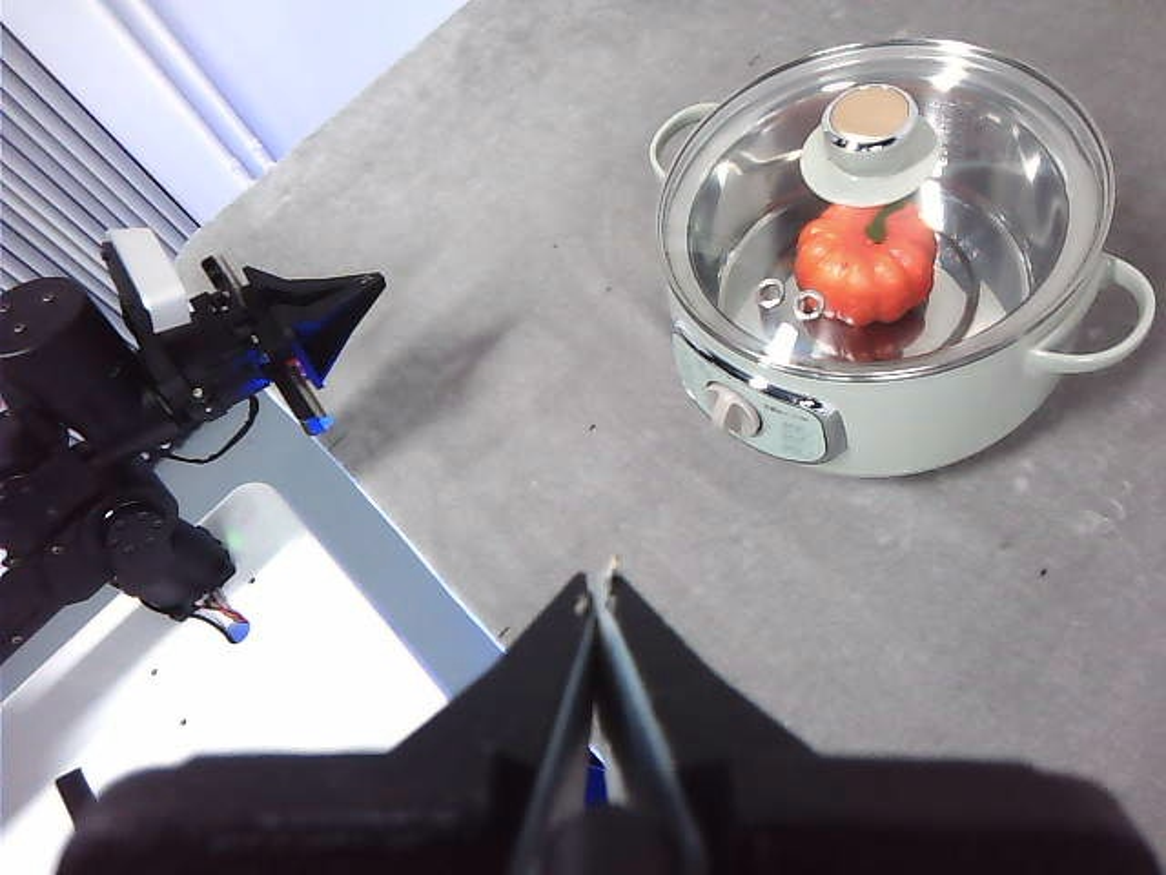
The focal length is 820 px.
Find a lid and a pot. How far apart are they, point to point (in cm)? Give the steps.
Lid: pixel (873, 148), depth ≈ 41.1 cm
Pot: pixel (875, 411), depth ≈ 44.3 cm
Gap in the image plane ≈ 13.0 cm
Depth gap = 44.3 - 41.1 = 3.2 cm
Straight-line distance = √(gap in the image plane² + depth gap²) = √(13.0² + 3.2²) = 13.4 cm
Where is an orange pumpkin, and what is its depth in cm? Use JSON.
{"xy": [869, 261], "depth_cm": 47.7}
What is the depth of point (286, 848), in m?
0.052
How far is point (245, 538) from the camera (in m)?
0.620
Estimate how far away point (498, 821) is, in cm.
5.6
